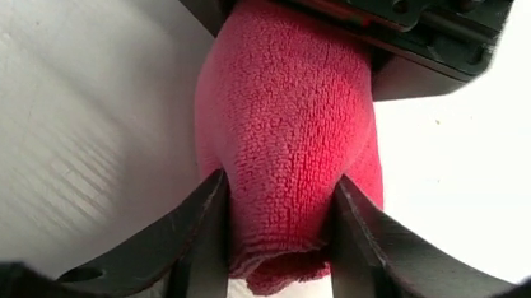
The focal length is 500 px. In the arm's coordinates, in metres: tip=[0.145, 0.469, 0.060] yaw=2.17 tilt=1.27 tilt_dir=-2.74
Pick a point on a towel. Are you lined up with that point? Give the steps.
Towel: pixel (283, 96)
Spot straight below the gripper: (279, 182)
Gap right in the picture: about -0.015 m
Gap up in the picture: about 0.015 m
Picture right, in the arm's axes = (cos(yaw), sin(yaw)) = (cos(2.17), sin(2.17)) = (-0.564, 0.826)
Picture up, in the arm's axes = (-sin(yaw), cos(yaw)) = (-0.826, -0.564)
Move = gap right * picture right + gap up * picture up = -0.015 * (-0.564, 0.826) + 0.015 * (-0.826, -0.564) = (-0.004, -0.021) m
Target = tip + move = (0.145, 0.469) + (-0.004, -0.021) = (0.141, 0.448) m
Distance to move = sqrt((-0.004)^2 + (-0.021)^2) = 0.021 m
Lined up (within 0.02 m)? 0.021 >= 0.02, so no
